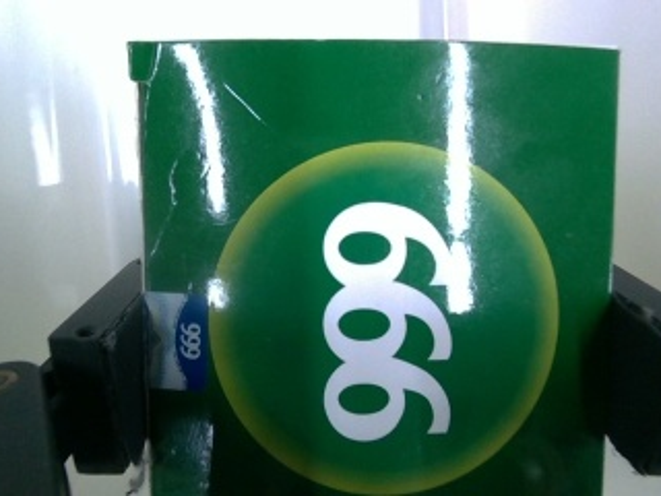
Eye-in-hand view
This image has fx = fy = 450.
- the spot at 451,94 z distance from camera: 71 mm
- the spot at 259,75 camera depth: 70 mm
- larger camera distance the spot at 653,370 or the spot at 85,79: the spot at 85,79
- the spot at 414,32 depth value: 207 mm
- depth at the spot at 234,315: 74 mm
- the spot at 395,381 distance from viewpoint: 75 mm
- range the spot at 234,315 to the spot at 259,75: 38 mm
